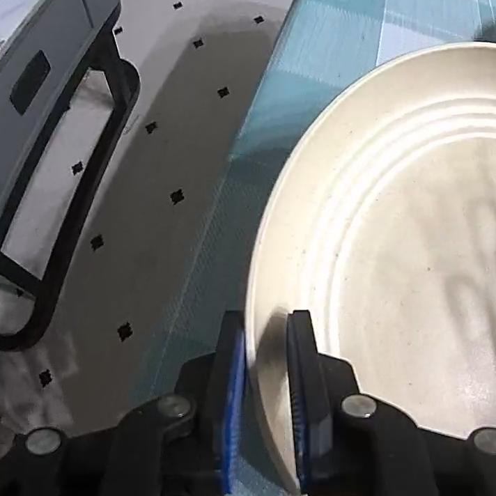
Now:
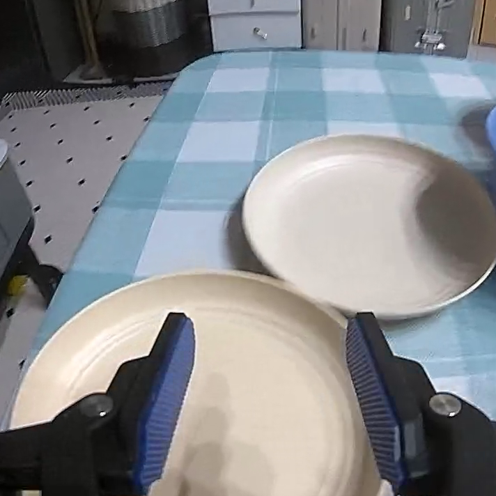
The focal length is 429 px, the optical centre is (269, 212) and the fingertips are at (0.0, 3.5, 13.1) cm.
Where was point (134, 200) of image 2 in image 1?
[349, 3]
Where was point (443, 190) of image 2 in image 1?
out of view
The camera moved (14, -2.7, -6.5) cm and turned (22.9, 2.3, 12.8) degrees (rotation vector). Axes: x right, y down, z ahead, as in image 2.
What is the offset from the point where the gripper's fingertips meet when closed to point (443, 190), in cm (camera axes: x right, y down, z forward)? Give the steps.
Same point in image 1: out of view, so can't triangulate
Depth ≈ 34.6 cm
Right of the camera ≈ 14.9 cm
Down from the camera ≈ -1.9 cm
From the fingertips = (right, down, depth) - fingertips = (14.9, -1.9, 34.6) - (0.0, 3.5, 13.1) = (14.9, -5.4, 21.5) cm
Would closing now pinch that exact spot? no
